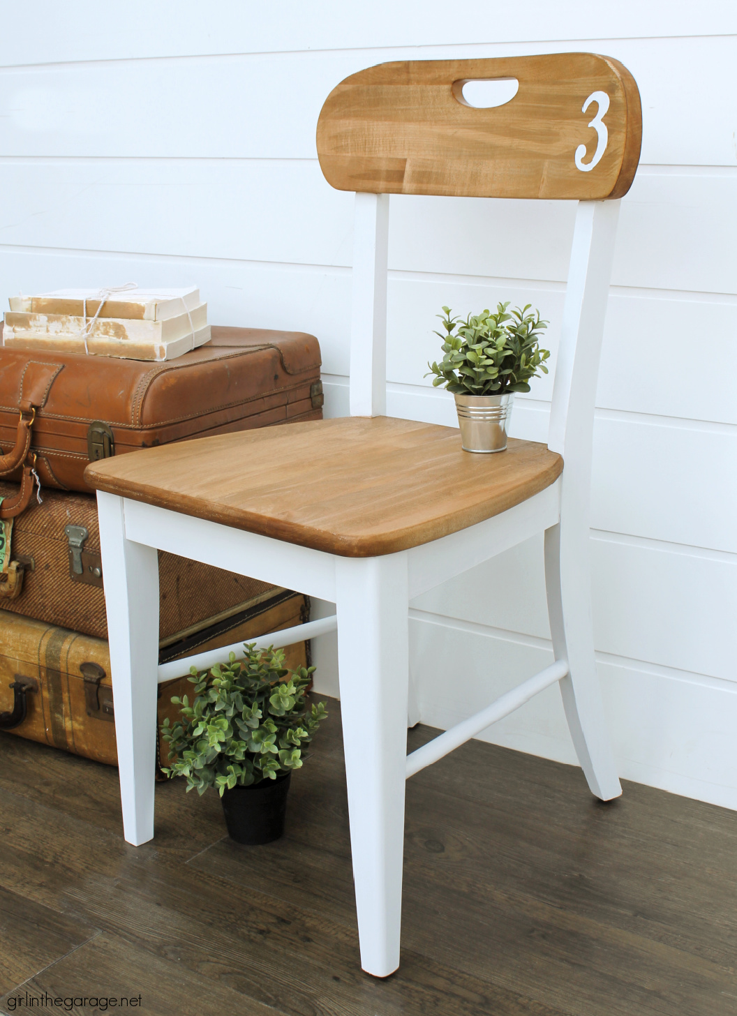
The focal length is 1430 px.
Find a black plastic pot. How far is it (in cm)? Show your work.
Location: (256, 811)
Edges: (229, 837), (291, 777)
Size in pixels = √((291 − 229)² + (837 − 777)²) = 86 px
True size ≈ 9.7 cm
Depth = focal length × true size / size in pixels = 1430 × 9.7 / 86 = 161.3 cm
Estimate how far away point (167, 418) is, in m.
1.624
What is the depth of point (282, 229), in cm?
190.0
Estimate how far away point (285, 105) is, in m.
1.849
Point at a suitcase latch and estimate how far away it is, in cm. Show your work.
Location: (97, 693)
Edges: (87, 663), (105, 719)
Size in pixels = √((105 − 87)² + (719 − 663)²) = 59 px
True size ≈ 7.1 cm
Depth = focal length × true size / size in pixels = 1430 × 7.1 / 59 = 172.1 cm
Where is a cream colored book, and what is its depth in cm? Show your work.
Location: (112, 304)
Edges: (10, 304), (199, 304)
Size in pixels = 199 − 10 = 189 px
True size ≈ 23.1 cm
Depth = focal length × true size / size in pixels = 1430 × 23.1 / 189 = 174.8 cm
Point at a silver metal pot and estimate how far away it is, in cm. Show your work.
Location: (484, 421)
Edges: (479, 450), (488, 396)
Size in pixels = √((488 − 479)² + (450 − 396)²) = 55 px
True size ≈ 5.9 cm
Depth = focal length × true size / size in pixels = 1430 × 5.9 / 55 = 153.4 cm
